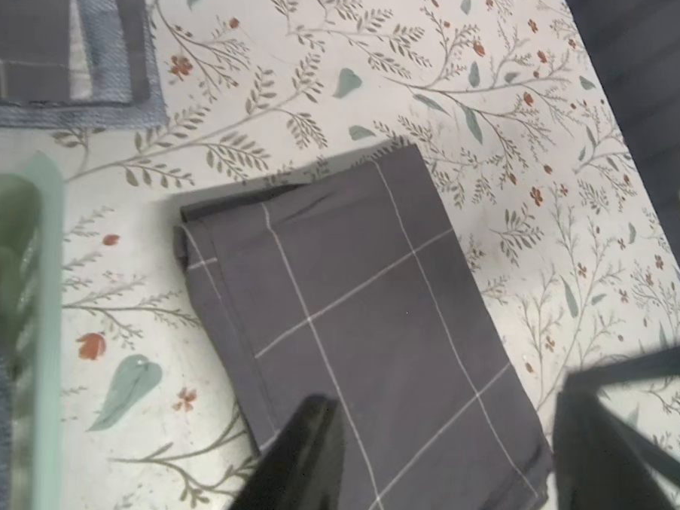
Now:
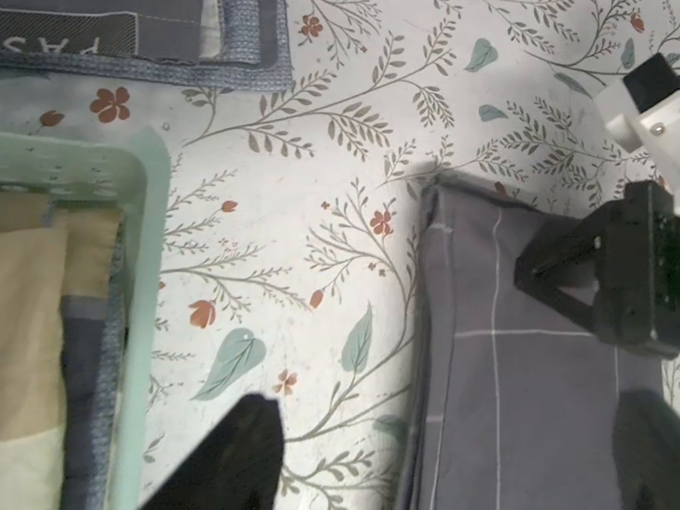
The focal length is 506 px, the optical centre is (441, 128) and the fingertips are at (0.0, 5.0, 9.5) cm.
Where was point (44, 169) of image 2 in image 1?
out of view
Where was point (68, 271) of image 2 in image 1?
out of view
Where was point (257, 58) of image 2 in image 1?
[130, 97]
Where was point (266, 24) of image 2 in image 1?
[135, 65]
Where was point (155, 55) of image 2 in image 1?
[23, 98]
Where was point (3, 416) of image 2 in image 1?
out of view
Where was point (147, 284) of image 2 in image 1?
[51, 309]
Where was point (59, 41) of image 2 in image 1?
out of view
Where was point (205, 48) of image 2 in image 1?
[76, 90]
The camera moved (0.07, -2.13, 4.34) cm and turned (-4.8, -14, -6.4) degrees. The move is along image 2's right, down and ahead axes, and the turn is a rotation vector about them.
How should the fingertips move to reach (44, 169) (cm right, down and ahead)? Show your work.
Match in image 1: out of view, so can't triangulate
Depth by eye ≈ 17.7 cm
Right of the camera = (x - centre x) · depth / focal length = (44 - 441) · 17.7 / 506 = -13.9 cm
Down from the camera = (y - centre y) · depth / focal length = (169 - 128) · 17.7 / 506 = 1.4 cm
From the fingertips = (right, down, depth) - fingertips = (-13.9, 1.4, 17.7) - (0.0, 5.0, 9.5) = (-13.9, -3.6, 8.2) cm
If I closed now, would that point be between the fingertips? no
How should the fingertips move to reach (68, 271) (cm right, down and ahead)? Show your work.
Match in image 1: out of view, so can't triangulate
Depth by eye ≈ 18.9 cm
Right of the camera ≈ -13.9 cm
Down from the camera ≈ 5.0 cm
From the fingertips = (right, down, depth) - fingertips = (-13.9, 5.0, 18.9) - (0.0, 5.0, 9.5) = (-13.9, 0.0, 9.4) cm
If I closed now, would that point be between the fingertips? no
